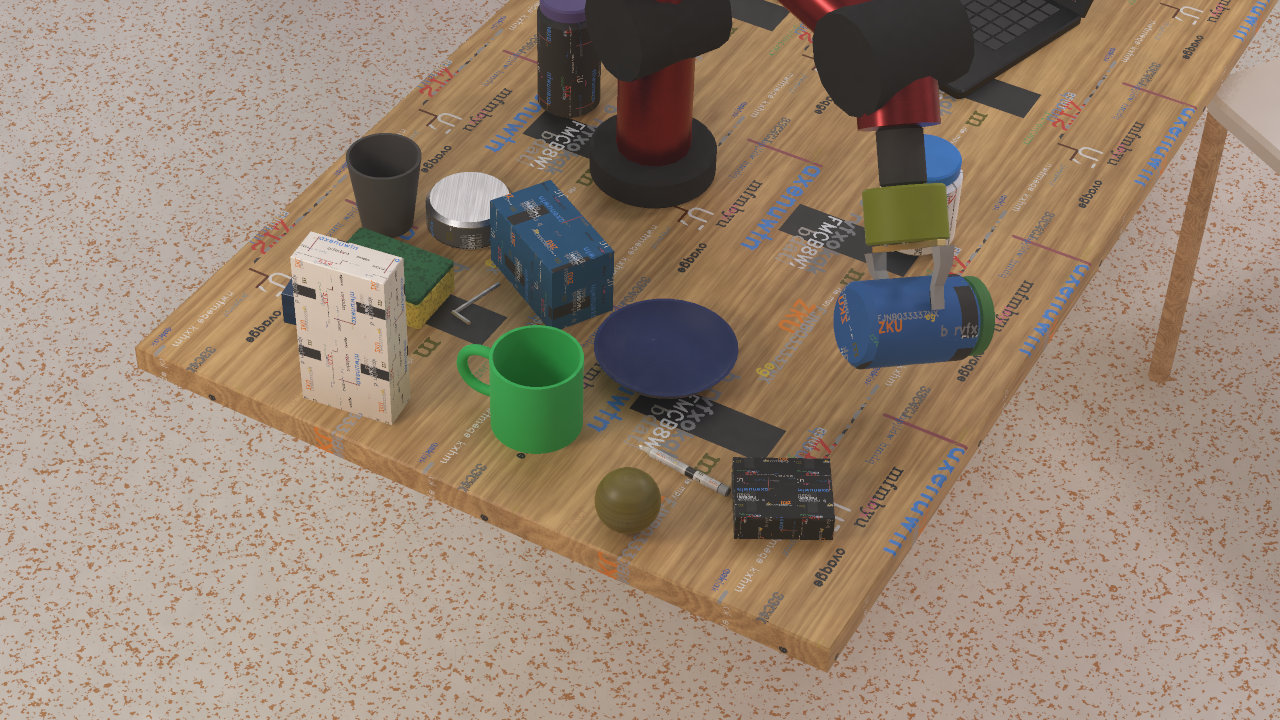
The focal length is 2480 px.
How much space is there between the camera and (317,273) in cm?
211.7

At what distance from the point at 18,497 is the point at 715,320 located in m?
1.126

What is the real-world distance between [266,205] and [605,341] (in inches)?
50.63

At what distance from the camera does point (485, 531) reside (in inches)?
118.23

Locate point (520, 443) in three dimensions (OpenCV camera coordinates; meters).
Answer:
(-0.105, 0.073, 2.181)

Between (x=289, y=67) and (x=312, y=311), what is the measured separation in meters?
1.598

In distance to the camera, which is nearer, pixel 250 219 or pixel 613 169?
pixel 613 169

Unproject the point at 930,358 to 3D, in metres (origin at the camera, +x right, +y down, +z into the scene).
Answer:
(0.253, -0.001, 2.159)

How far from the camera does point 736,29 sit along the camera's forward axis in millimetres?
2667

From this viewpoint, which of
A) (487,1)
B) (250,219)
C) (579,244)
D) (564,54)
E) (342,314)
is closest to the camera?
(342,314)

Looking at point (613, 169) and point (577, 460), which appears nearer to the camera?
point (577, 460)

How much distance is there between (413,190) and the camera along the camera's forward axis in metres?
2.369

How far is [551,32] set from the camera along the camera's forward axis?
2471 mm

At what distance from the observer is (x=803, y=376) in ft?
7.445

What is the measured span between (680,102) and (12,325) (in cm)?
123.3

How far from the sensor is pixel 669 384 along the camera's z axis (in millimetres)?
2251

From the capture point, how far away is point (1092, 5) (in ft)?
8.915
